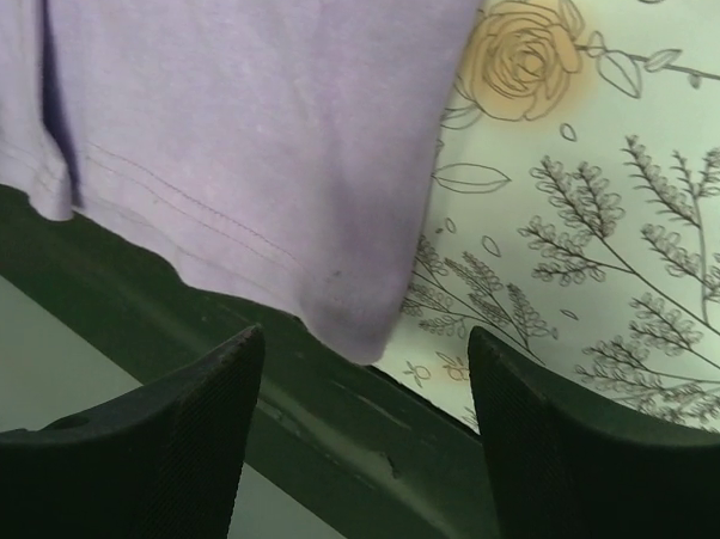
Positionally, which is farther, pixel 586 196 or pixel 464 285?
pixel 464 285

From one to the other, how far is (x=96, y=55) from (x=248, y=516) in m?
0.264

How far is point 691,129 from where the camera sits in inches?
3.91

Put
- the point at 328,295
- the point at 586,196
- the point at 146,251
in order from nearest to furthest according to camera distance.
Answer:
the point at 586,196
the point at 328,295
the point at 146,251

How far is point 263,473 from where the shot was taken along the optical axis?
0.256m

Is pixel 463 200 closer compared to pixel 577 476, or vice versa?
pixel 577 476

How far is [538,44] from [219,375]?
104 mm

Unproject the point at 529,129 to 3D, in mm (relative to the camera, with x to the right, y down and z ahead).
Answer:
(42, -35, 115)

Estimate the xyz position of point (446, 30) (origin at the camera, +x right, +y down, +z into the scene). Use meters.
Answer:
(0.021, -0.058, 0.114)

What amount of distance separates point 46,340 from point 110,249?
0.141 m

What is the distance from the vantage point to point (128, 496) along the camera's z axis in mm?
67

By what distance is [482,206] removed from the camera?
0.130m

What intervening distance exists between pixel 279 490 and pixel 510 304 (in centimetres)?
18.5

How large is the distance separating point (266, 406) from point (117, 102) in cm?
14.6

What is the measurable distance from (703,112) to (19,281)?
35.4 centimetres

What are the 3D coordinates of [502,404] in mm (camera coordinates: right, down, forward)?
(33, 32, 109)

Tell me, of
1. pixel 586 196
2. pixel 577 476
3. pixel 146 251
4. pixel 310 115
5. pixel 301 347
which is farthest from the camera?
pixel 146 251

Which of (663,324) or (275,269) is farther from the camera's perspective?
(275,269)

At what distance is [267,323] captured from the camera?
0.199m

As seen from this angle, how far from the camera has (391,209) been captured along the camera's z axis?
0.465 feet

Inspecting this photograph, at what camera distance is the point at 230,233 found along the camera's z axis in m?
0.183

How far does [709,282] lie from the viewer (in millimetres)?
110

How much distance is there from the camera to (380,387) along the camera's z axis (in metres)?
0.183
